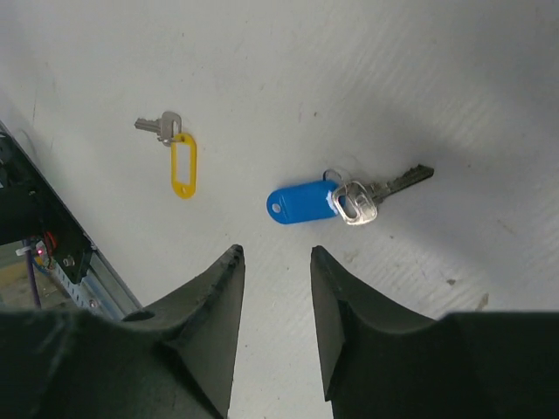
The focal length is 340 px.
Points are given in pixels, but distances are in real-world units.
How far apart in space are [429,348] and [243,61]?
0.198 m

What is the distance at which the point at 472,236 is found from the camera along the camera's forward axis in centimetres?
15.6

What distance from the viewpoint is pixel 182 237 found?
27.2cm

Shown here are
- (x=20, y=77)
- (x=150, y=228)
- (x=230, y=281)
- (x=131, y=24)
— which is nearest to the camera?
(x=230, y=281)

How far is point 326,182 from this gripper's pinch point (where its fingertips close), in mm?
57

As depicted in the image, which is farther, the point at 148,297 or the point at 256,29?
the point at 148,297

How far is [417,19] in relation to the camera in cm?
14.8

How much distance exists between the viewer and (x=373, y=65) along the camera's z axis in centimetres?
16.3

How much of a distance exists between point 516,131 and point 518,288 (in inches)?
2.73

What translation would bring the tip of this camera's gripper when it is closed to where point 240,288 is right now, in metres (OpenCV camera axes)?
(-0.014, 0.012, -0.019)

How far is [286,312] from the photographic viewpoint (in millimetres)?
230

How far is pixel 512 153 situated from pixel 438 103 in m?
0.037

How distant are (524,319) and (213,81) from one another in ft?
0.715

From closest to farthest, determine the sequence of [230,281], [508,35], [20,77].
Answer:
[230,281], [508,35], [20,77]

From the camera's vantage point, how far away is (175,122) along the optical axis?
245 mm

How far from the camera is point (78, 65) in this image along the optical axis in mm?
296

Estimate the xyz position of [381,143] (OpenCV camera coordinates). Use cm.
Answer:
(5.0, -3.4, 16.9)

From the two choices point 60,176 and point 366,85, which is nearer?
point 366,85

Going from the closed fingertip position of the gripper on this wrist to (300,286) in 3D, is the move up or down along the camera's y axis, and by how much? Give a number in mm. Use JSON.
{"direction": "down", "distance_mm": 30}

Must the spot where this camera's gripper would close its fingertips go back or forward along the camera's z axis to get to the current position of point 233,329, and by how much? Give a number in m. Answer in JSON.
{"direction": "back", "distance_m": 0.036}

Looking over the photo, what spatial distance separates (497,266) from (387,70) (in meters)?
0.104

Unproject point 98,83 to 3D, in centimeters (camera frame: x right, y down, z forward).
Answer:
(-15.5, -11.0, 28.7)

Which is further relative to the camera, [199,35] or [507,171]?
[199,35]

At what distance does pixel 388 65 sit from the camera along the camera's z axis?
0.159m

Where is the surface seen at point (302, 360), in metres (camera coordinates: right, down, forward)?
(0.015, 0.102, 0.232)

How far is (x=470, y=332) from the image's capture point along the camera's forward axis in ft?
0.109

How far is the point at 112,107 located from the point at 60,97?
85 mm
